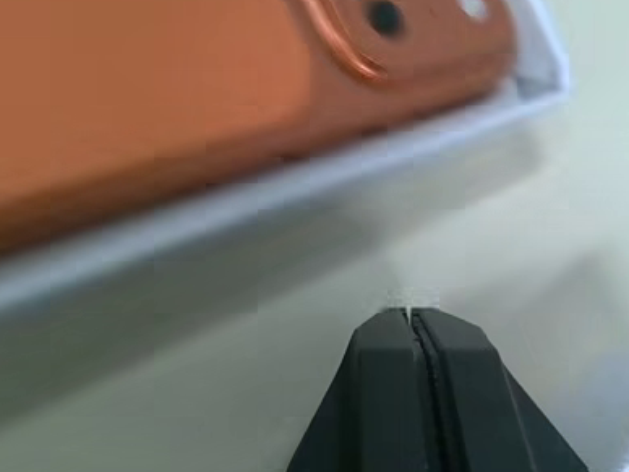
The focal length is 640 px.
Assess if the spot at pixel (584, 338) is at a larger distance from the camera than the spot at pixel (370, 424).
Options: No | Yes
Yes
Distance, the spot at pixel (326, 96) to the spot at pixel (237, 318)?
0.04 m.
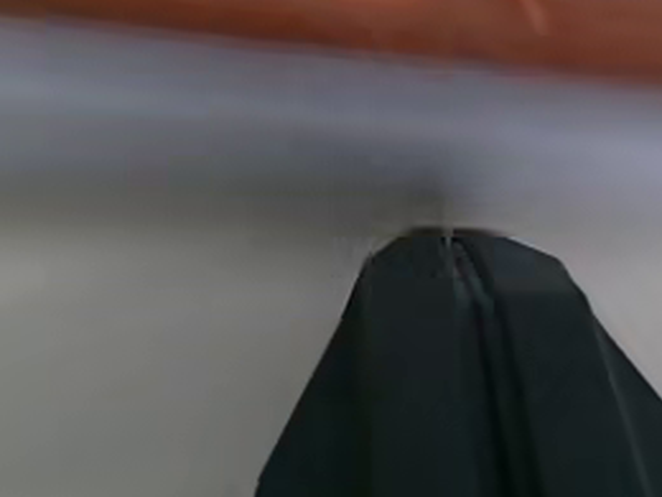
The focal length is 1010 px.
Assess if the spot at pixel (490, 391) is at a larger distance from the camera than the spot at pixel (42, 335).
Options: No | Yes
No
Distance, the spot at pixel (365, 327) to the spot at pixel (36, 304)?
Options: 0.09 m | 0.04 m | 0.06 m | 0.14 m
0.04 m
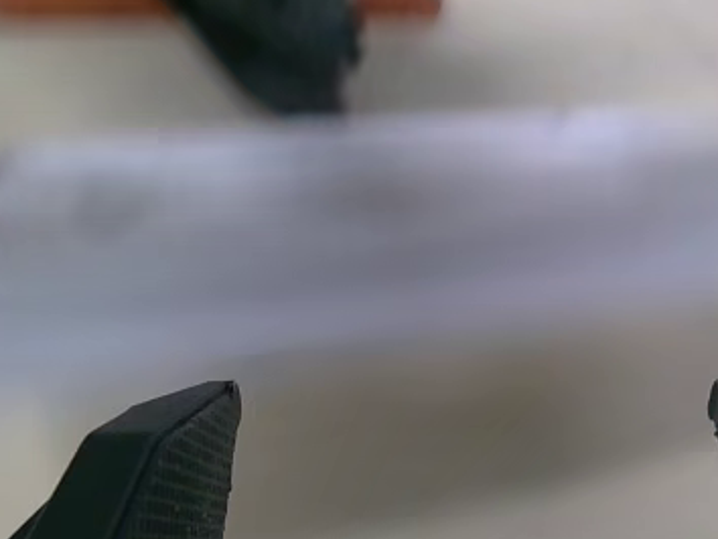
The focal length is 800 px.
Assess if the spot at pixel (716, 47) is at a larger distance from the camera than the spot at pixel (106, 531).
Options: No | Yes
Yes
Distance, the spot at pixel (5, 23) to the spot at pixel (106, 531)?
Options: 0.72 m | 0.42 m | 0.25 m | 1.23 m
0.25 m
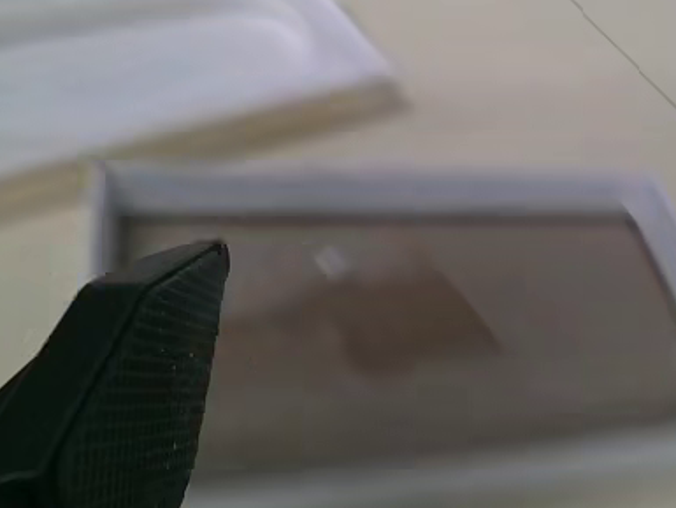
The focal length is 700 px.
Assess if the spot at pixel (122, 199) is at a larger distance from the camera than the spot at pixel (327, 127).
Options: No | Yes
No
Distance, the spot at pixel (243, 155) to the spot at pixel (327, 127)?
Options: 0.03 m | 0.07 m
0.03 m
